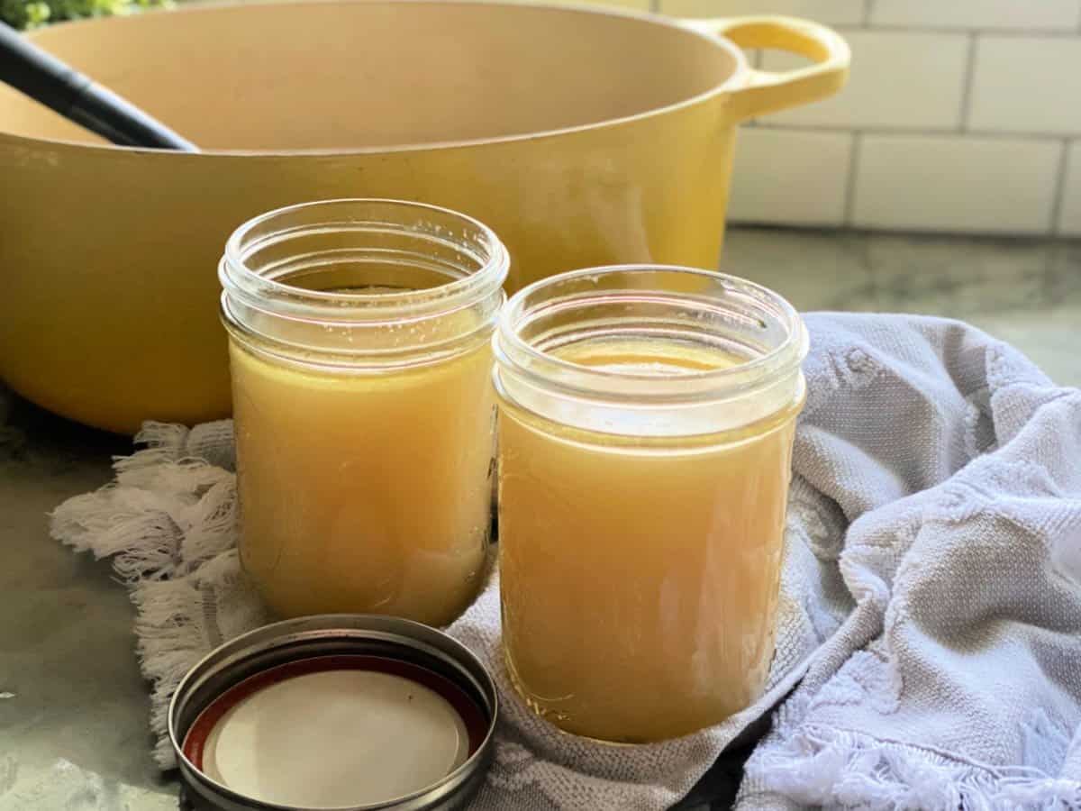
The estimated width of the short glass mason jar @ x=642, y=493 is 8 cm.
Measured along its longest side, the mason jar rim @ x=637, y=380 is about 9 cm.
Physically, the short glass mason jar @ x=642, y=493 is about 14 cm in length.
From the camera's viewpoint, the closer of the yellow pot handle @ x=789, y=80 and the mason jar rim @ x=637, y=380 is the mason jar rim.
